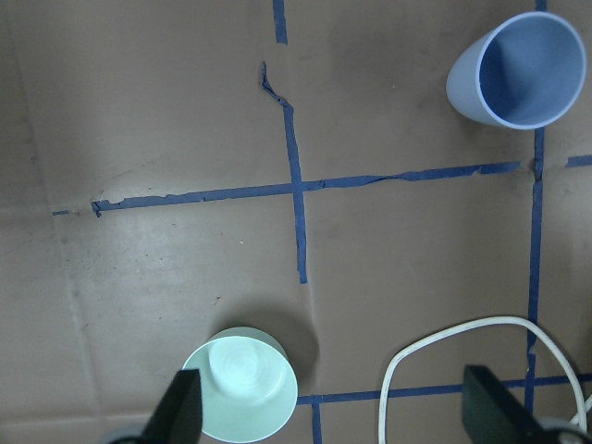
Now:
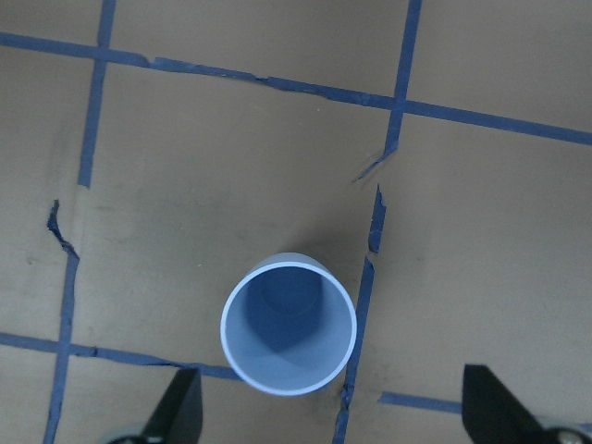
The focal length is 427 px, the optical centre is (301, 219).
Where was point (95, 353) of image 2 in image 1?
[323, 184]
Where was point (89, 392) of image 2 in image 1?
[325, 218]
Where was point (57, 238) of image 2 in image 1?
[271, 94]
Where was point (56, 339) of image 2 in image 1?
[289, 180]
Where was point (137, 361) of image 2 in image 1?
[358, 182]
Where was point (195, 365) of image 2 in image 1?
[406, 174]
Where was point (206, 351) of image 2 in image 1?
[413, 159]
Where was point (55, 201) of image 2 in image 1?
[263, 62]
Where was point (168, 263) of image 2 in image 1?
[367, 91]
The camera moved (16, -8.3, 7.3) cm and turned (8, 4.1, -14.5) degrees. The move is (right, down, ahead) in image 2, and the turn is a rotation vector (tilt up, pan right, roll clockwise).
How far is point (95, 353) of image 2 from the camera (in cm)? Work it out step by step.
In image 1: (323, 184)
Lens distortion: small
Corrected for the turn = (323, 184) rotated by (-8, -4.1, 14.5) degrees = (293, 246)
Disparity in x = 293 - 95 = 198 px
Pixels from centre = 293 - 301 = -8 px
Depth = (focal length * move right - pixels from centre * move ahead) / disparity = (427 * 16 - (-8) * 7.3) / 198 = (6832 - (-58.4)) / 198 = 6890.4 / 198 = 34.8 cm
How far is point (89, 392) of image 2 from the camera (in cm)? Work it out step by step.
In image 1: (325, 218)
Lens distortion: small
Corrected for the turn = (325, 218) rotated by (-8, -4.1, 14.5) degrees = (287, 280)
Disparity in x = 287 - 89 = 198 px
Pixels from centre = 287 - 301 = -14 px
Depth = (focal length * move right - pixels from centre * move ahead) / disparity = (427 * 16 - (-14) * 7.3) / 198 = (6832 - (-102.2)) / 198 = 6934.2 / 198 = 35.0 cm
